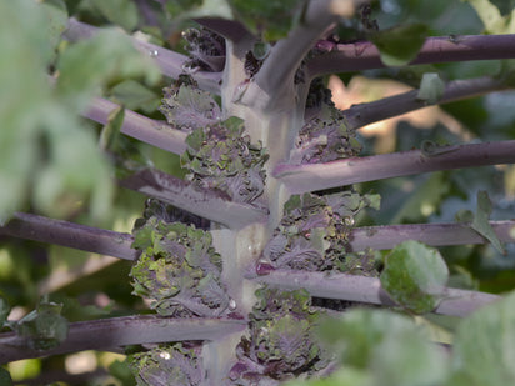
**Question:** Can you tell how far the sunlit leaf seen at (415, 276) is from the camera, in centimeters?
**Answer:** approx. 40.2cm

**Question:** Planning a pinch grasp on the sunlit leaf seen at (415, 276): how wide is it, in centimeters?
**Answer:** approx. 2.8cm

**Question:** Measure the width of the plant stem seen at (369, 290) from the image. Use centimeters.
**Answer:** approx. 1.1cm

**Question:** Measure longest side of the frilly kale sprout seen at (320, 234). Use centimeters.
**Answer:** approx. 5.4cm

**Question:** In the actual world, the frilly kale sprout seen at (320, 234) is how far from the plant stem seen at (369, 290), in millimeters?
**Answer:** approx. 37mm

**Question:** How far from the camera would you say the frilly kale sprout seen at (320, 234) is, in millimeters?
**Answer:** approx. 455mm

